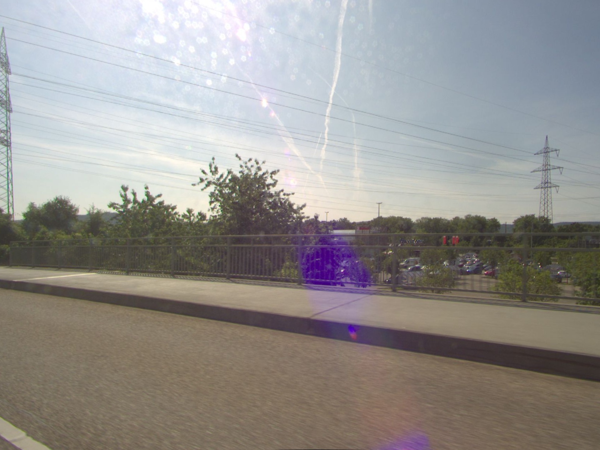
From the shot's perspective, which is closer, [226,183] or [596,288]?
[226,183]

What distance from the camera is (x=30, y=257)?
1812cm

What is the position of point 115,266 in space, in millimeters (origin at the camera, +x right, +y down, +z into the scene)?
(-6904, 1503, 14071)

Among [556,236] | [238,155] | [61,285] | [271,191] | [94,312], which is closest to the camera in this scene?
[556,236]

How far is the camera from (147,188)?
20741 millimetres

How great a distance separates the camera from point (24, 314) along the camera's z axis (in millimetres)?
7512

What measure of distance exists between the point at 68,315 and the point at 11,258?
688 inches

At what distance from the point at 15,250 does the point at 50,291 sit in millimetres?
11640

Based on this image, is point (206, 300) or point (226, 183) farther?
point (226, 183)

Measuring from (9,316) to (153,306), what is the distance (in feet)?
8.71

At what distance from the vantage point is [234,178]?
18.4 m

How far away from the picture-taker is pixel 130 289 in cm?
900

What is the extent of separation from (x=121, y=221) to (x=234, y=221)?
27.2 feet

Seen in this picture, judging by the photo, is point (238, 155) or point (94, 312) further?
point (238, 155)

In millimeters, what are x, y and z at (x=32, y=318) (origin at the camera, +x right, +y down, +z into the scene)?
(-4994, 1687, 7070)

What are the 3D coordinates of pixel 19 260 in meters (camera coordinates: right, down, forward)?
(-15.23, 1.87, 20.65)

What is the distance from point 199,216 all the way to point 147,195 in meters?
10.1

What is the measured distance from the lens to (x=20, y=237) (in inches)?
872

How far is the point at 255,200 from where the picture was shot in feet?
60.3

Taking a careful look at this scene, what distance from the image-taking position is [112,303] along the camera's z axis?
8.46 metres

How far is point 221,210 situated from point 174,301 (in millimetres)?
14418

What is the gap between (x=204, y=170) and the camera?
2251 cm

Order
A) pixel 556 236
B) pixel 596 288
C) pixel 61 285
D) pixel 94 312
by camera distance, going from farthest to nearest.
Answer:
pixel 596 288, pixel 61 285, pixel 94 312, pixel 556 236
